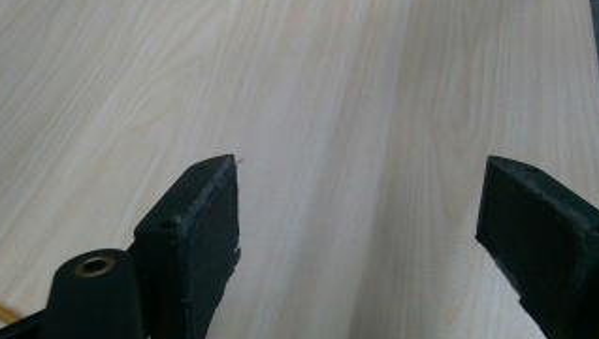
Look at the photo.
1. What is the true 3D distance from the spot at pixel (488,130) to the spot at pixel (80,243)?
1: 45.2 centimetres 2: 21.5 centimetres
2
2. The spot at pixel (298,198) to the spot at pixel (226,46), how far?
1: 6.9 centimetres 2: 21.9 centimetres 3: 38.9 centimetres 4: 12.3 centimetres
4
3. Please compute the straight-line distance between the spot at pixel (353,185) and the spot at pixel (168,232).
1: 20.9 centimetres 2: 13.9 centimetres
2
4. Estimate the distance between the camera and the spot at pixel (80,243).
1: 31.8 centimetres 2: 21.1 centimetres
2
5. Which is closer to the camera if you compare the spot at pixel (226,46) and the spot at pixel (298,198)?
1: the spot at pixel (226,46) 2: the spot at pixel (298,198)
2
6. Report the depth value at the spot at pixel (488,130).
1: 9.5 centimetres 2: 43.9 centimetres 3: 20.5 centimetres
3
